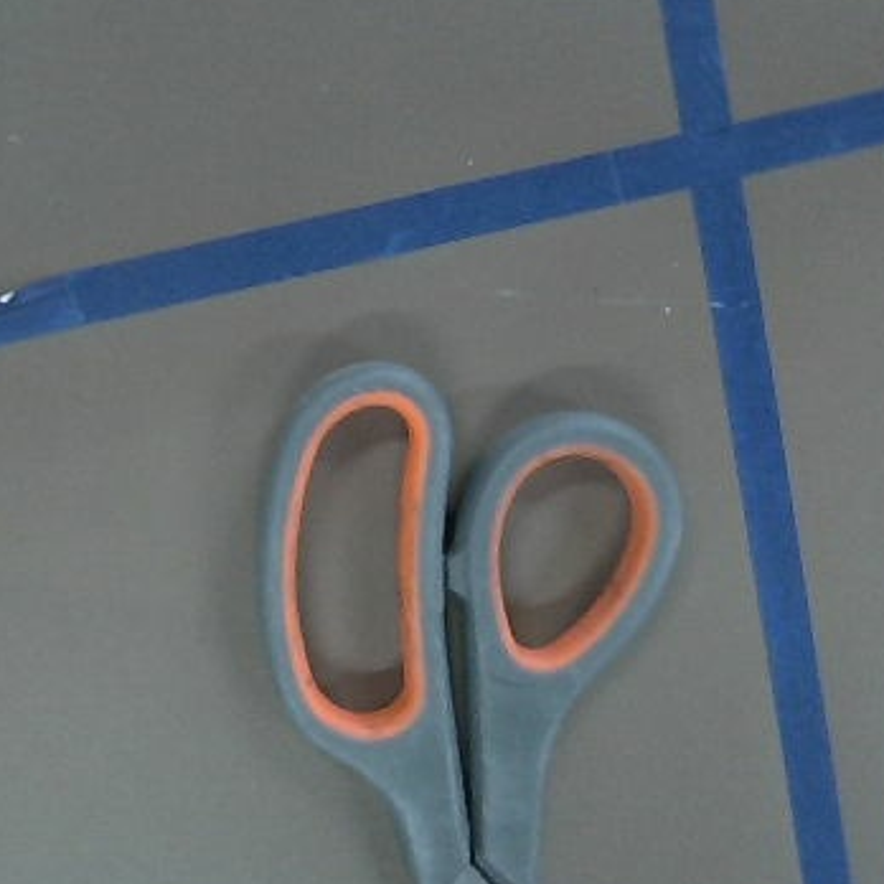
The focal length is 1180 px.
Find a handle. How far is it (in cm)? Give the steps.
Pixel: (400, 745)
Endpoints: (269, 641), (444, 634)
Apparent size = √((444 − 269)² + (641 − 634)²) = 175 px
Physical size ≈ 3.3 cm
Depth = focal length × physical size ÷ apparent size = 1180 × 3.3 ÷ 175 = 22.3 cm
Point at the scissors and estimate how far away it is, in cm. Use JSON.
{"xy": [466, 814], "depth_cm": 22.4}
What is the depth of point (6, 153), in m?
0.209
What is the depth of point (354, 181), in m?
0.214
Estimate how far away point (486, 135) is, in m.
0.215
